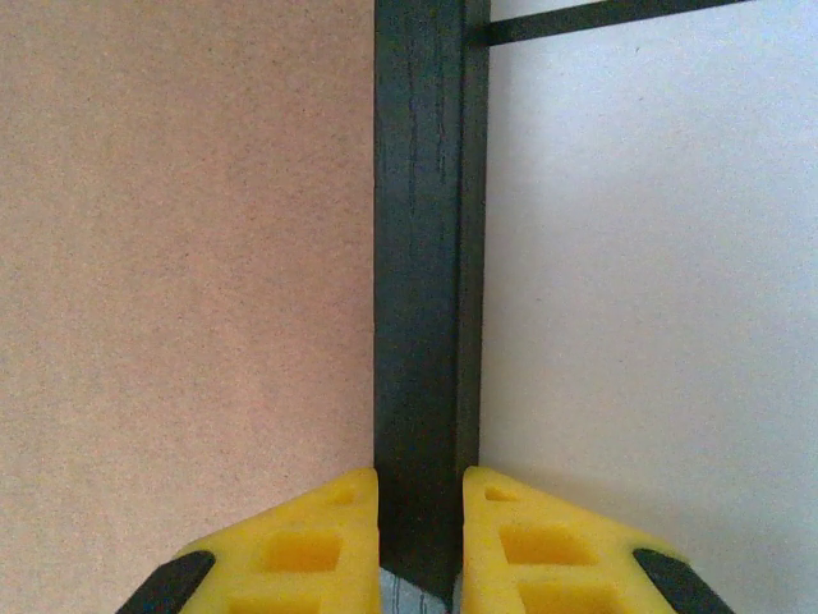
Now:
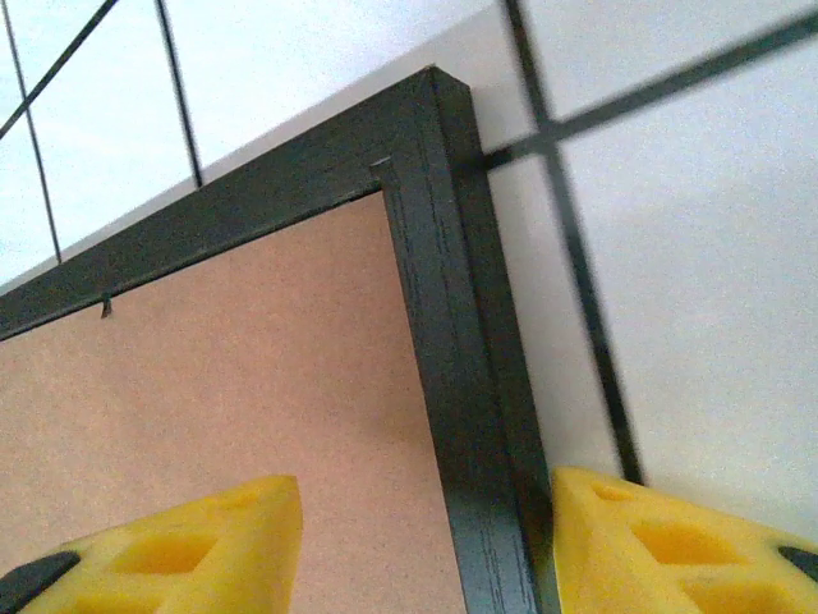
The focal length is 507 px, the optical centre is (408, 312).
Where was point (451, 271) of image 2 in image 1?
moved
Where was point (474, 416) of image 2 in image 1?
moved
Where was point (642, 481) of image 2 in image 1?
on the gripper
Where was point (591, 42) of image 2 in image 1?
out of view
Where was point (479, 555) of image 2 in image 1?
moved
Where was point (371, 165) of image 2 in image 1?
out of view
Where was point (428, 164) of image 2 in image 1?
moved
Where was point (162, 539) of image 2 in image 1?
on the gripper
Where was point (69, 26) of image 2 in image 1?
out of view
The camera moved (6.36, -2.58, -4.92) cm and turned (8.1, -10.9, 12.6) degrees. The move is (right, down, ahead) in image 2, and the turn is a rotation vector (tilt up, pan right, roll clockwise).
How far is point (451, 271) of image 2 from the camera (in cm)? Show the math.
Same point in image 1: it moved, so can't triangulate
Estimated depth: about 8.8 cm
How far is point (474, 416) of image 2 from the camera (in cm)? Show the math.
Same point in image 1: it moved, so can't triangulate
Estimated depth: about 8.8 cm
